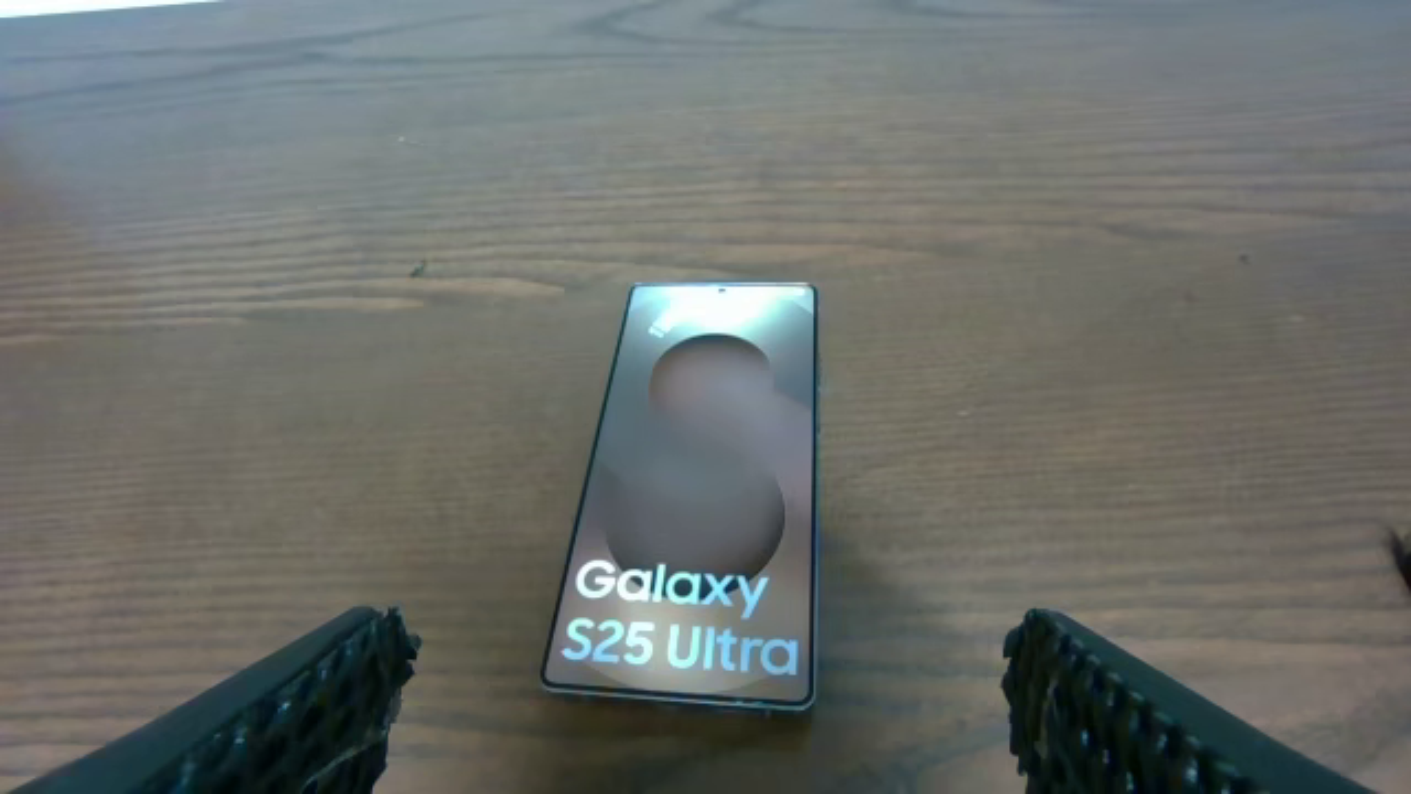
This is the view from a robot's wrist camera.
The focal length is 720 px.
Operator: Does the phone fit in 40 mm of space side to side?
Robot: no
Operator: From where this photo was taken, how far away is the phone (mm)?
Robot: It's roughly 211 mm from the lens.
